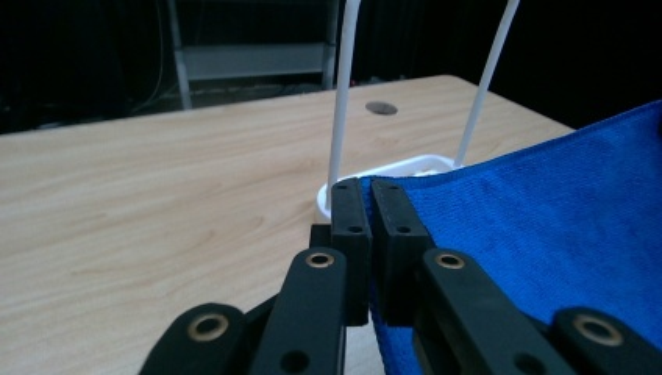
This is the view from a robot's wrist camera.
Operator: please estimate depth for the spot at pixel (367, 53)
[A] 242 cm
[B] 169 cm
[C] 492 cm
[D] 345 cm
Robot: A
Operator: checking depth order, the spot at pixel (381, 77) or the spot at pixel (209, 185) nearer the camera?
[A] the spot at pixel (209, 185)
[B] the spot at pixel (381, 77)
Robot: A
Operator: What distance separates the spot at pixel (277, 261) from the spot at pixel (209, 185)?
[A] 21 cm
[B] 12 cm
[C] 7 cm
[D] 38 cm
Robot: B
